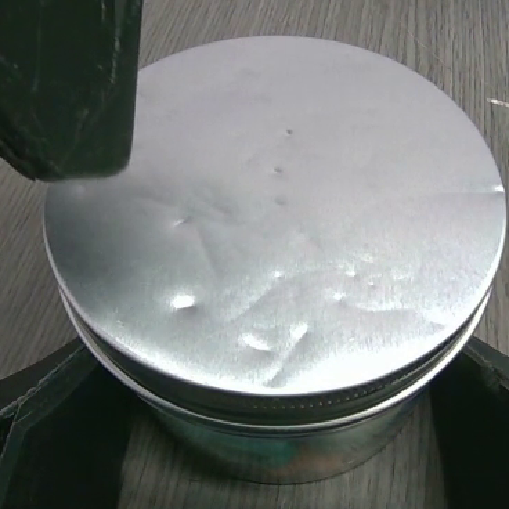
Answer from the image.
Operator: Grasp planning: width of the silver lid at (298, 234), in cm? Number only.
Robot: 7.8
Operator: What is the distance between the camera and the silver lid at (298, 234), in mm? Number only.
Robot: 90
